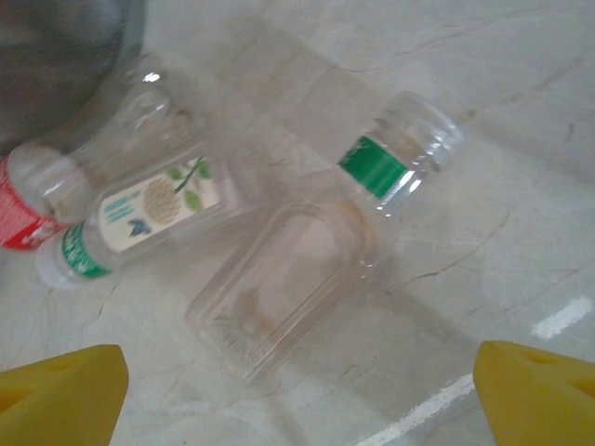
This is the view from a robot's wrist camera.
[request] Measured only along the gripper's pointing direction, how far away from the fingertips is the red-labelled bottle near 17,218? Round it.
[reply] 0.14 meters ahead.
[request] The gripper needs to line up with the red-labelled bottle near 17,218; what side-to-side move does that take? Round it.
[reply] 0.18 meters left to line up with the red-labelled bottle near 17,218.
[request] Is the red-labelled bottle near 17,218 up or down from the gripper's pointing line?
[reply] In the gripper frame, pointing straight at the red-labelled bottle near 17,218 requires the gripper to move down.
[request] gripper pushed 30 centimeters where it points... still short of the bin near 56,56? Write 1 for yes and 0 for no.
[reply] 0
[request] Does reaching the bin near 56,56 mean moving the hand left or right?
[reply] For the bin near 56,56, it's left.
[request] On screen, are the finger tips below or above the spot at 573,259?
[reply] The finger tips appear below the spot at 573,259 in the photo.
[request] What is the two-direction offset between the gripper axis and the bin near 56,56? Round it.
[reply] The alignment correction needed for the bin near 56,56 in the end effector's frame is 0.15 meters left and 0.07 meters up.
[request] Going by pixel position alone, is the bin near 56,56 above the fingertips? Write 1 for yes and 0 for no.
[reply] 1.
